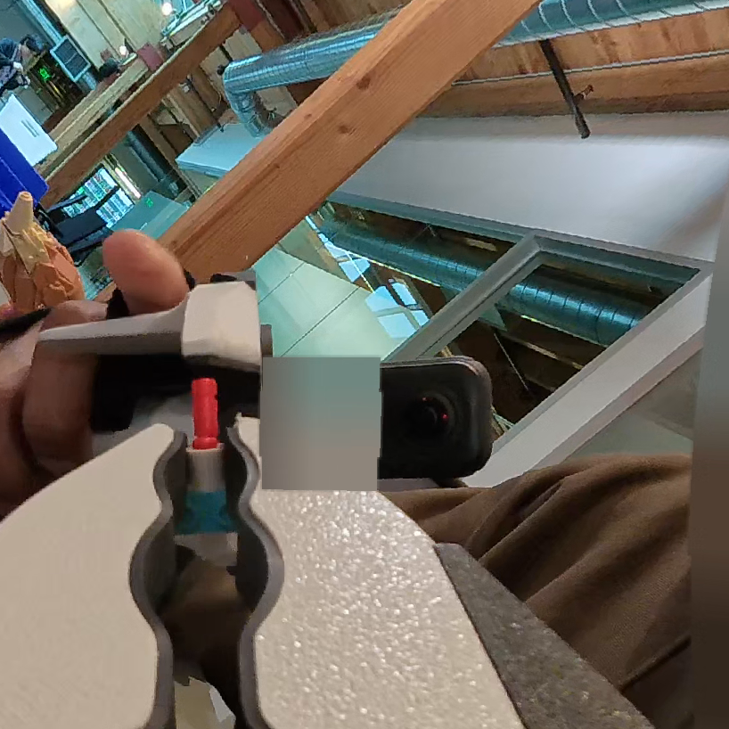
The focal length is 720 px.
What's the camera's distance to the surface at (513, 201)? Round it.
It's roughly 13 feet from the lens.

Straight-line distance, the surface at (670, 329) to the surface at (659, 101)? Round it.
It comes to 5 feet.

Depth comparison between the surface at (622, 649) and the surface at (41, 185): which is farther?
The surface at (41, 185) lies farther out.

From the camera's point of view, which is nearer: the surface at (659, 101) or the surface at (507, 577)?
Going with the surface at (507, 577).

